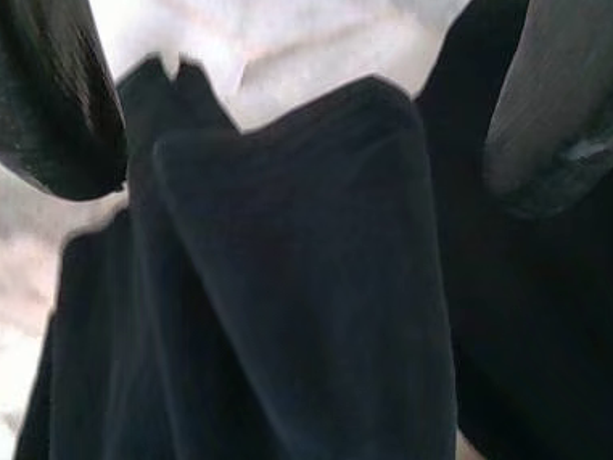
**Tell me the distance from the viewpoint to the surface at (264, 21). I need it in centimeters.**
Roughly 88.8 cm.

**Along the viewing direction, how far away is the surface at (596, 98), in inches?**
Maybe 2.8 in.

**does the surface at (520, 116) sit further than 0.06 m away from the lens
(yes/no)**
yes

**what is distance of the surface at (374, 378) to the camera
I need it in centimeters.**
Looks like 11.3 cm.

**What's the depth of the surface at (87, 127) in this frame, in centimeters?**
The surface at (87, 127) sits about 7.9 cm away.

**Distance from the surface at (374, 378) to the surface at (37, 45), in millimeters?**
I'd say 76 mm.

